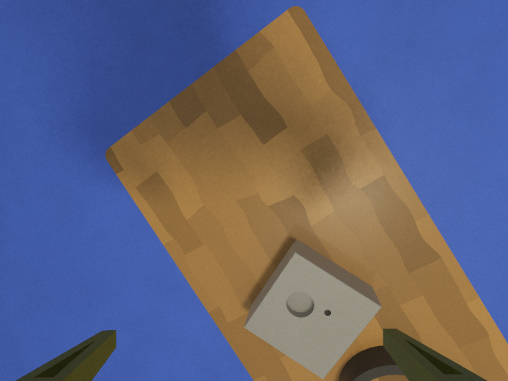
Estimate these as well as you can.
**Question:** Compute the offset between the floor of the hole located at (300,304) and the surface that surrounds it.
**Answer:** 0.007 metres

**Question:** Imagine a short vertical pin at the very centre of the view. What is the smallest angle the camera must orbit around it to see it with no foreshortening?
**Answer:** 77°

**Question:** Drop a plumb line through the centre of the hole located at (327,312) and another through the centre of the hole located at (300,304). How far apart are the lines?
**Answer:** 0.022 metres

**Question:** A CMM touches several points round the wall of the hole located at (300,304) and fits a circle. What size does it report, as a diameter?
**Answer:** 0.023 metres

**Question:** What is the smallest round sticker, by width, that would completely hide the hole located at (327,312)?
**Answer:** 0.005 metres

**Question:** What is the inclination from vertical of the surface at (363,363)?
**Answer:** 0°

